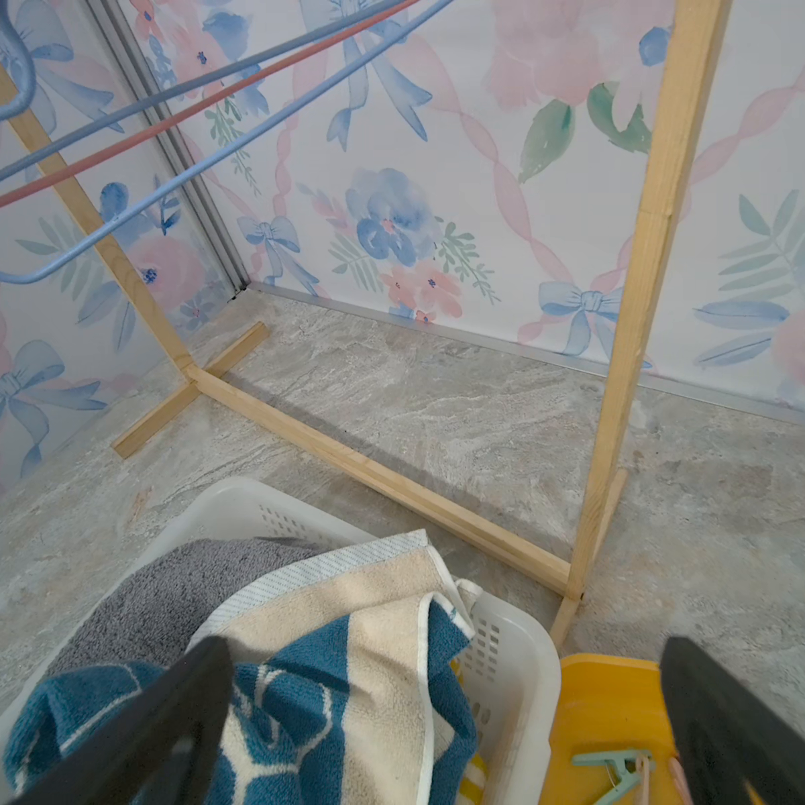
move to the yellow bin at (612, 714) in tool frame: 13 cm right, 28 cm down, 16 cm forward
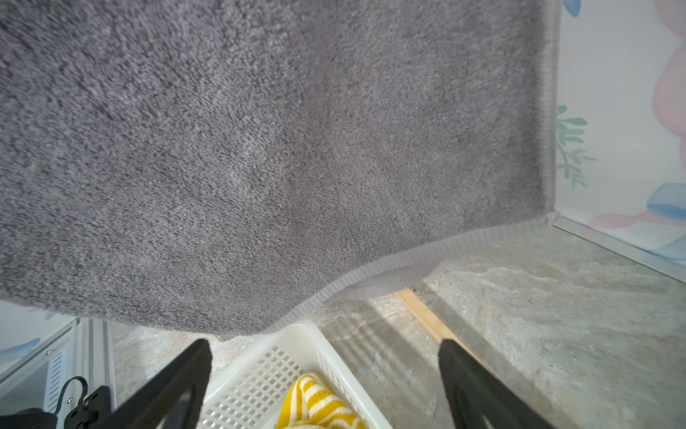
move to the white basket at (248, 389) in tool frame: 10 cm left, 22 cm down, 11 cm forward
